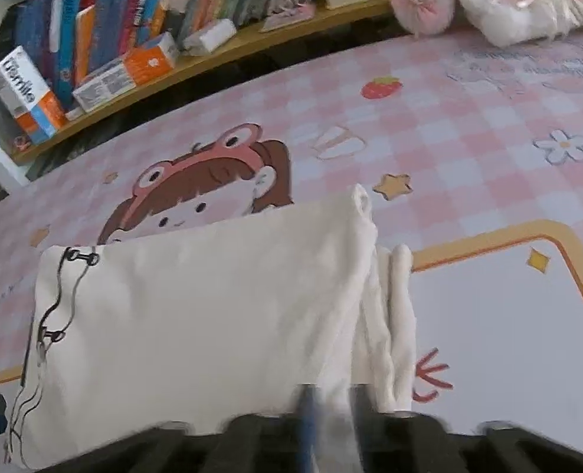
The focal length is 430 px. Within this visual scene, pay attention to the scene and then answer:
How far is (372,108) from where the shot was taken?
1.193 ft

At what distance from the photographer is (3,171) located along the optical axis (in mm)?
583

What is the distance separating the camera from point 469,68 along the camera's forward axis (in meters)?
0.361

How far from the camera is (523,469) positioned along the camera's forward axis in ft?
0.193

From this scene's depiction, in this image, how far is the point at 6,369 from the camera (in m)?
0.323

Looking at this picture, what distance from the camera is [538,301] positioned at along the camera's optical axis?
0.197 meters

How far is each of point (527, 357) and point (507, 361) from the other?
0.011 metres

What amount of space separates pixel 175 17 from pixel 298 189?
0.368m

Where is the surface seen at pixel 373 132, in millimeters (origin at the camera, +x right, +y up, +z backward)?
(63, 84, -339)

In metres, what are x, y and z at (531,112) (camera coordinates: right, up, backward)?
(0.180, 0.101, -0.293)

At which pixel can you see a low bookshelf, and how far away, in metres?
(121, 33), 0.529 metres

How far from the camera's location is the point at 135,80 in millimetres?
529

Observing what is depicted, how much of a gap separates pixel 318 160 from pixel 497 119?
0.466 ft

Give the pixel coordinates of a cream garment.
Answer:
[203,322]

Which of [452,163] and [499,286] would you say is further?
[452,163]

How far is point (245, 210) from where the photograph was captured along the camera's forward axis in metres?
0.330

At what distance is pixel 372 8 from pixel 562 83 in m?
0.233

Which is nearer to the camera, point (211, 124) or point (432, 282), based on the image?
point (432, 282)

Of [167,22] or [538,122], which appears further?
[167,22]

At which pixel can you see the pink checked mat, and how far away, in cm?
(522, 92), 31.3 cm
